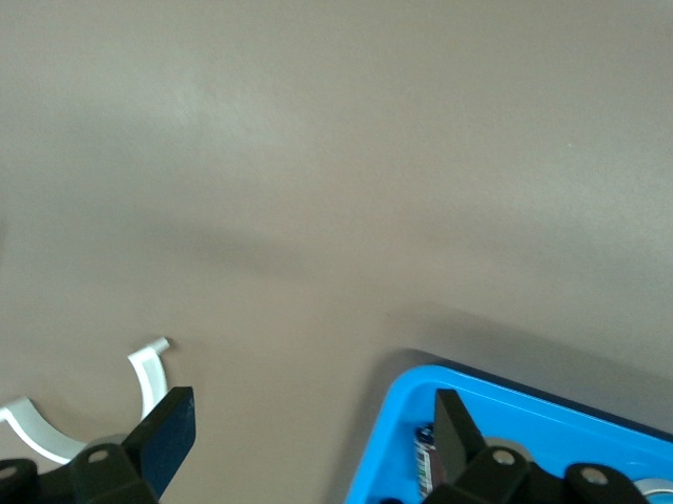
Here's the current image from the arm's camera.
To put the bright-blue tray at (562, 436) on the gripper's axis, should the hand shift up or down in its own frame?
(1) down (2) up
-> (1) down
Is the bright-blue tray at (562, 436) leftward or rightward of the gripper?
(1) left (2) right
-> (2) right
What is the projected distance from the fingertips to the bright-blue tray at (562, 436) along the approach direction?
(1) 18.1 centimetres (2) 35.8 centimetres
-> (1) 18.1 centimetres
